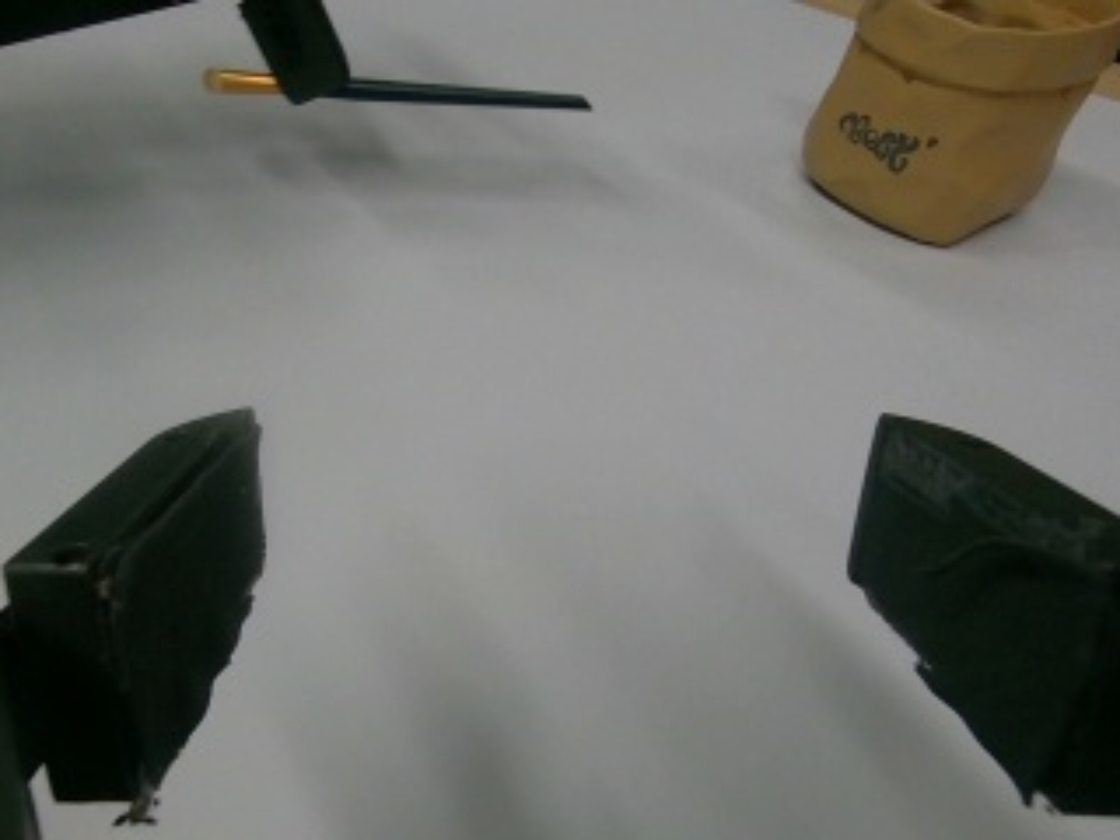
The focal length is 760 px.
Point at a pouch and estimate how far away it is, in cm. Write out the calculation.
Location: (971, 120)
Opposite edges: (851, 40), (1061, 138)
Apparent size = √((1061 - 851)² + (138 - 40)²) = 232 px
Physical size ≈ 7.7 cm
Distance = focal length · physical size / apparent size = 760 · 7.7 / 232 = 25.2 cm
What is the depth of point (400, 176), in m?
0.341
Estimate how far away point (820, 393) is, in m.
0.232
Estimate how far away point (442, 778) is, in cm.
16.2
